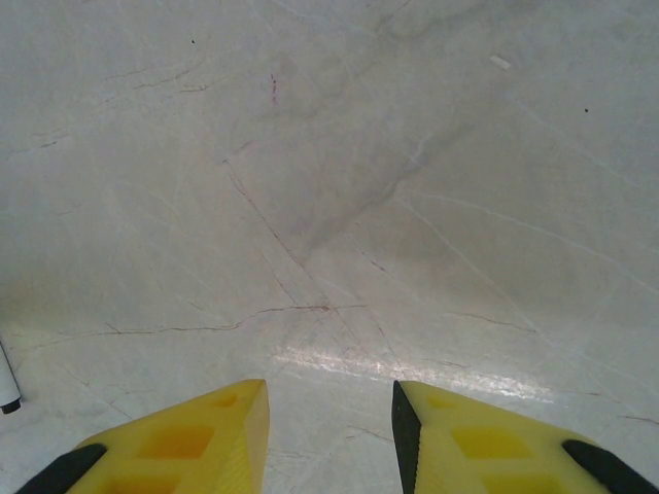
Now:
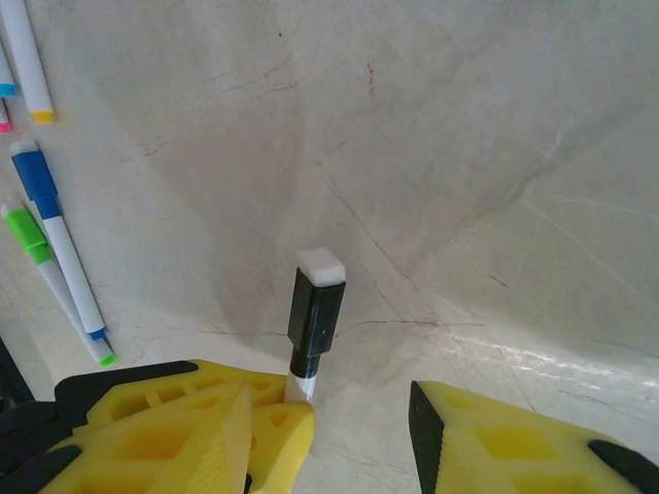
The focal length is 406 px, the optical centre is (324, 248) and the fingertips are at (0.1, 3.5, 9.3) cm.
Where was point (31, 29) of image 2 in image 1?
out of view
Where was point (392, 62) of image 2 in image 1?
[292, 75]
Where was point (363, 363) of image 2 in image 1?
[261, 351]
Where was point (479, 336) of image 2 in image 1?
[363, 316]
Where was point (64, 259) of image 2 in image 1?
out of view
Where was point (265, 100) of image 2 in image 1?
[175, 100]
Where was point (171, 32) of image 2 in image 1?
[80, 26]
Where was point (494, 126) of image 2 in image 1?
[373, 134]
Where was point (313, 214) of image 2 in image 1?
[218, 209]
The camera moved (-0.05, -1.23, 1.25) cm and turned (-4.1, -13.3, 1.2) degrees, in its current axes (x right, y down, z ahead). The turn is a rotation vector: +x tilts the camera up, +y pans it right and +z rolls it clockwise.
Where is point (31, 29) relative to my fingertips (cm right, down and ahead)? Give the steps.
Match in image 1: out of view, so can't triangulate
Depth by eye ≈ 18.1 cm
Right of the camera ≈ -13.2 cm
Down from the camera ≈ -9.9 cm
From the fingertips = (right, down, depth) − fingertips = (-13.2, -9.9, 18.1) − (0.1, 3.5, 9.3) = (-13.3, -13.4, 8.8) cm
Between the fingers? no
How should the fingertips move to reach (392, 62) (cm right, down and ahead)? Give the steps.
Match in image 1: (292, 75)
Lens distortion: small
Without the rotation = (292, 75) rotated by (4.1, 13.3, -1.2) degrees = (383, 38)
Disparity in y = 38 − 62 = -24 px
Pixels from centre = 38 − 248 = -210 px
Depth = (focal length × move down − pixels from centre × move ahead) / disparity = (406 × (-1.23) − (-210) × 1.25) / (-24) = (-499.38 − (-262.5)) / (-24) = -236.88 / (-24) = 9.9 cm
Right of the camera = (x − centre x) × depth / focal length = (392 − 324) × 9.9 / 406 = 1.7 cm
Down from the camera = (y − centre y) × depth / focal length = (62 − 248) × 9.9 / 406 = -4.5 cm
From the fingertips = (right, down, depth) − fingertips = (1.7, -4.5, 9.9) − (0.1, 3.5, 9.3) = (1.6, -8.0, 0.6) cm
Between the fingers? no
